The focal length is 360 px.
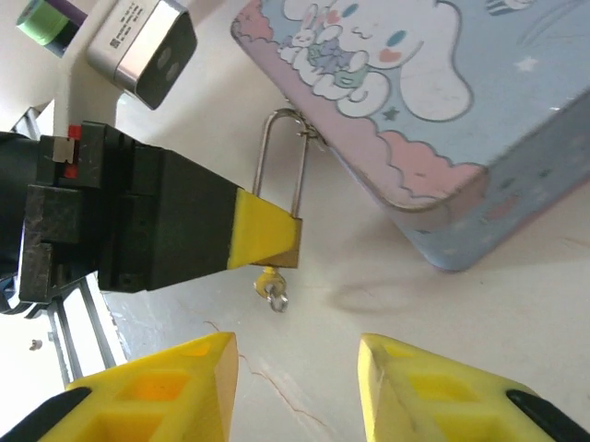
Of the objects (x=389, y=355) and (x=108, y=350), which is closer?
(x=389, y=355)

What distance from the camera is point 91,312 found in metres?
0.285

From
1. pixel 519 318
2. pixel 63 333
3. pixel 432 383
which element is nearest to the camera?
pixel 432 383

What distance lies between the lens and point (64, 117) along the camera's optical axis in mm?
140

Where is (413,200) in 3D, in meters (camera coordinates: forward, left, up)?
(0.112, -0.037, 0.006)

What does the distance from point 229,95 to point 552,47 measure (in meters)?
0.253

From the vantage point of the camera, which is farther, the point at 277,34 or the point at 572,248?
the point at 277,34

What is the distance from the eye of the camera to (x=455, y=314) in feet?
0.516

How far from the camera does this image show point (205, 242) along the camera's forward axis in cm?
14.9

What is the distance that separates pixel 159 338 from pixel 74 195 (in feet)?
0.472

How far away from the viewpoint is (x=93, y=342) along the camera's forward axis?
0.269 metres

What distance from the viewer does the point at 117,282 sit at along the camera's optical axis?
0.491ft

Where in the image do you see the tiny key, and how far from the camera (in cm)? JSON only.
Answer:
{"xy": [271, 287], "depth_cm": 20.3}

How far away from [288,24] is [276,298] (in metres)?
0.143

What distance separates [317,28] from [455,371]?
150 mm

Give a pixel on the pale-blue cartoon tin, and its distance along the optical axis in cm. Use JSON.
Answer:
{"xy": [415, 110], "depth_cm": 12.3}

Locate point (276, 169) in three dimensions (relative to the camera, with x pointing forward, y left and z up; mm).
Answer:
(247, 12, 35)

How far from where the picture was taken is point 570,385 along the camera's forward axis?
129mm

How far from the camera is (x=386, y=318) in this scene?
0.561ft
